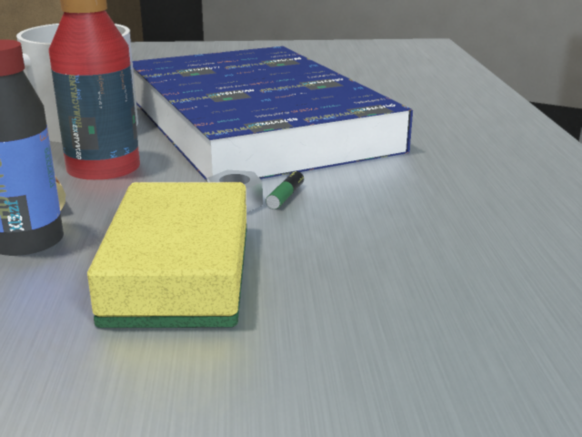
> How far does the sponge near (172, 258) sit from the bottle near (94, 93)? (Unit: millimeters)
190
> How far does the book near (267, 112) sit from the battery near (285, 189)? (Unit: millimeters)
89
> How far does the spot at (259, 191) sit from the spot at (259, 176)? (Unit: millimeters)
50
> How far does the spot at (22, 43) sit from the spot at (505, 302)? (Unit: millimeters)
413
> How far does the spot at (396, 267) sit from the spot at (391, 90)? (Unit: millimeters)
358
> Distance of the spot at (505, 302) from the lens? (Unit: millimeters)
364
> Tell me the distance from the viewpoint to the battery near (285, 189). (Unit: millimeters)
469
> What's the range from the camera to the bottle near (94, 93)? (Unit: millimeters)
480
